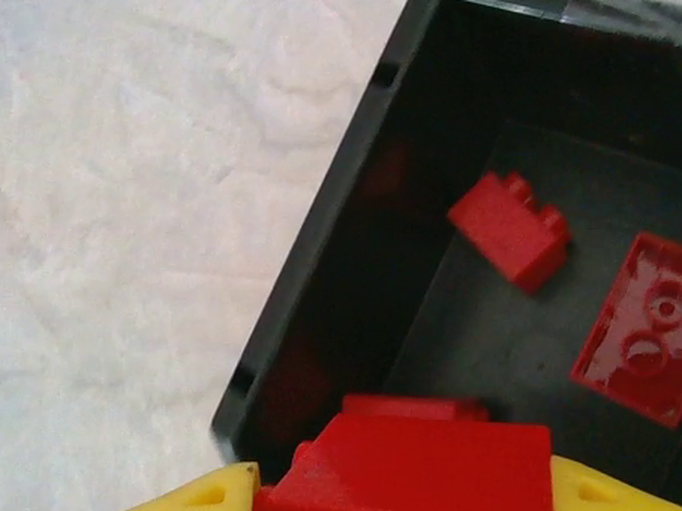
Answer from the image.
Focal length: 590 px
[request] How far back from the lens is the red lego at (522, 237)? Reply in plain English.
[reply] I'd estimate 179 millimeters.
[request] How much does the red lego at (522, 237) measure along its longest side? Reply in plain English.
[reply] Roughly 39 millimeters.
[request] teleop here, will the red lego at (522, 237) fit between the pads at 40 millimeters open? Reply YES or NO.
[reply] YES
